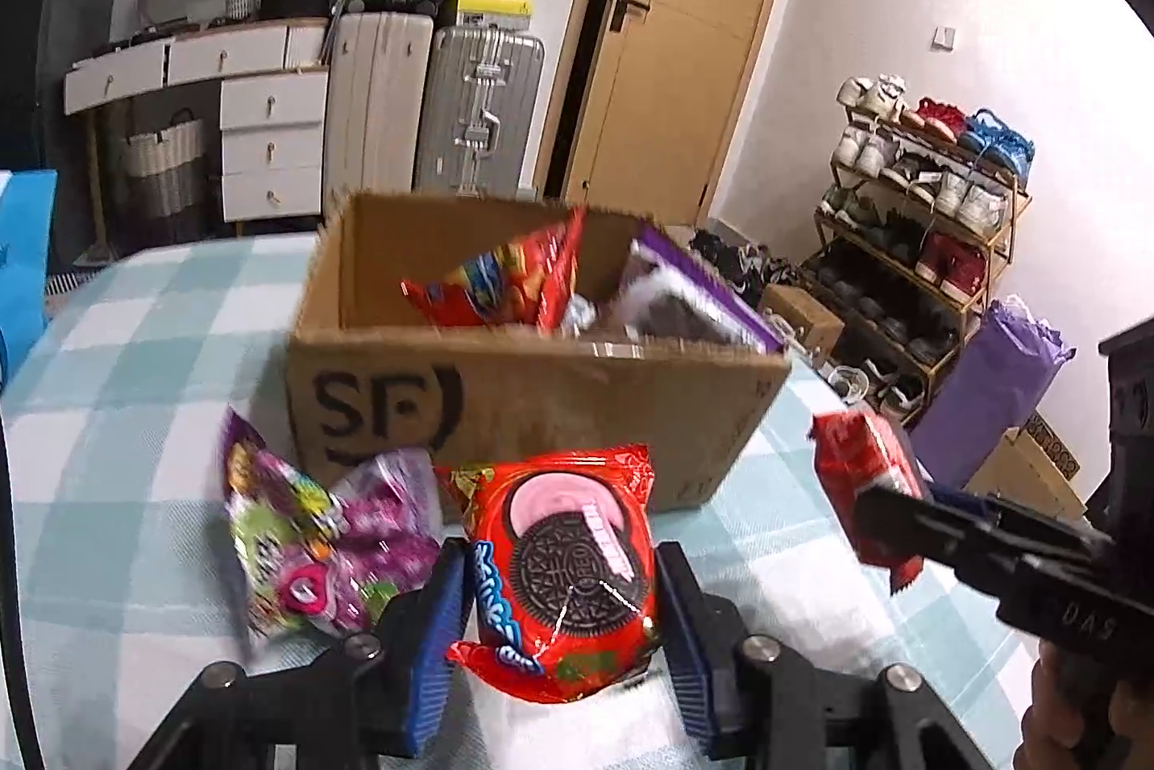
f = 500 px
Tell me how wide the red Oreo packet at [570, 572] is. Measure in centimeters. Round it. It measures about 4 cm.
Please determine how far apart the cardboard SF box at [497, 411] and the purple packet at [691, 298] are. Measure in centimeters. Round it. That's roughly 13 cm.
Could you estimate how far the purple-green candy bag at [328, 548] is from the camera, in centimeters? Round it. Looks like 19 cm.
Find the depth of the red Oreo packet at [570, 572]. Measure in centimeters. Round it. Roughly 12 cm.
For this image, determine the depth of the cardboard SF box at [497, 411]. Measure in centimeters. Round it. Roughly 21 cm from the viewpoint.
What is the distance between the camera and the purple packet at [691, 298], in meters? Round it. About 0.26 m from the camera.
